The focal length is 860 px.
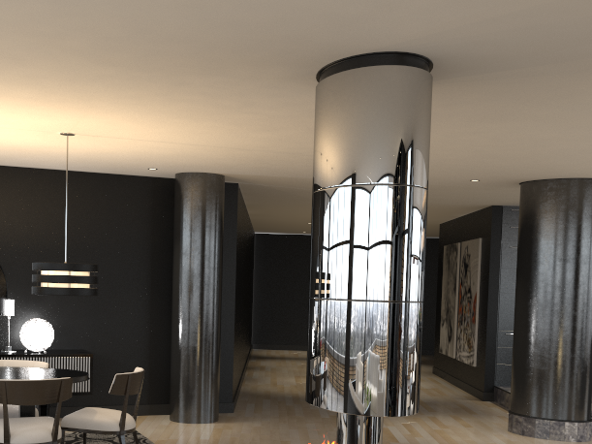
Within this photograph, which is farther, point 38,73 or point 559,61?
point 38,73

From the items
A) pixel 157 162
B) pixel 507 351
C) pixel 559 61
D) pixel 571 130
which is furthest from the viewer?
pixel 507 351

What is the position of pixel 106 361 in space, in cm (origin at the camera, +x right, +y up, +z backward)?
(-214, -156, -947)

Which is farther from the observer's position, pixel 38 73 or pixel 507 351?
pixel 507 351

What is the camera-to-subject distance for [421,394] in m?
12.5

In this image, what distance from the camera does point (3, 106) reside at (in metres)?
6.03

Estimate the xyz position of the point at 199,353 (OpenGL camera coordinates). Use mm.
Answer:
(-1056, -1425, -9206)

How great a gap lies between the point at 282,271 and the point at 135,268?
34.8 ft

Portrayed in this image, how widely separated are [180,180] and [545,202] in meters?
3.89

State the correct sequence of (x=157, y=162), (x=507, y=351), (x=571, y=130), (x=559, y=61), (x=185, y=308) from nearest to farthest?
1. (x=559, y=61)
2. (x=571, y=130)
3. (x=157, y=162)
4. (x=185, y=308)
5. (x=507, y=351)

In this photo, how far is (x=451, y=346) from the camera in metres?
14.1

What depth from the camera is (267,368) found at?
15.5m

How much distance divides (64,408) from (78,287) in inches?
115

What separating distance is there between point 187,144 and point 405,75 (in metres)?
3.41

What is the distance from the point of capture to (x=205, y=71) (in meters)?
4.93

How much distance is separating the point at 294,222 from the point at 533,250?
25.1 ft

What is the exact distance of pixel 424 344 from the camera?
20.0 metres

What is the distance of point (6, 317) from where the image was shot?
907cm

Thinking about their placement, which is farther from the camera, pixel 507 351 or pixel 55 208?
pixel 507 351

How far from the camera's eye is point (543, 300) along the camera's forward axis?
359 inches

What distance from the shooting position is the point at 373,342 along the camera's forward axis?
14.3 feet

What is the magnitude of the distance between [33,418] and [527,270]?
543cm

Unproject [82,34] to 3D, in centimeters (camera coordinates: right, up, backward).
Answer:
(-103, 90, -426)
